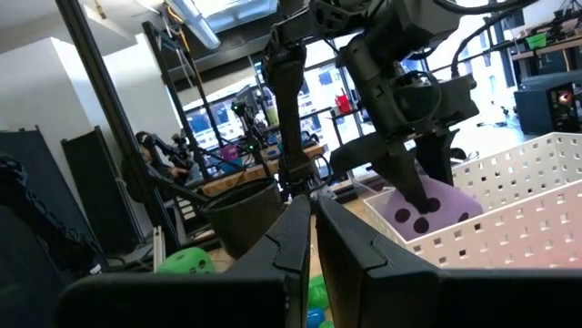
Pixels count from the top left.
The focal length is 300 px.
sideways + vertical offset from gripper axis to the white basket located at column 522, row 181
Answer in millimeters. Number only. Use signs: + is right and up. 316, -114
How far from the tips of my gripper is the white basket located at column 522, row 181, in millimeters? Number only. 440
